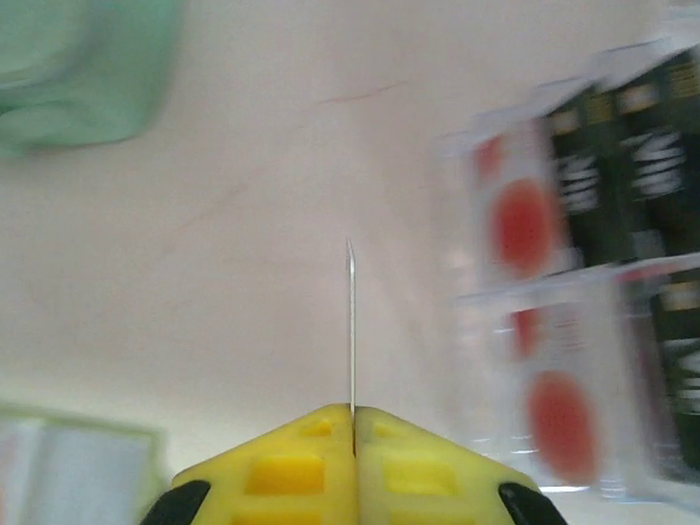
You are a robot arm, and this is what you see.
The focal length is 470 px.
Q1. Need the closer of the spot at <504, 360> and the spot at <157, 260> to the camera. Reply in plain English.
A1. The closer one is the spot at <504, 360>.

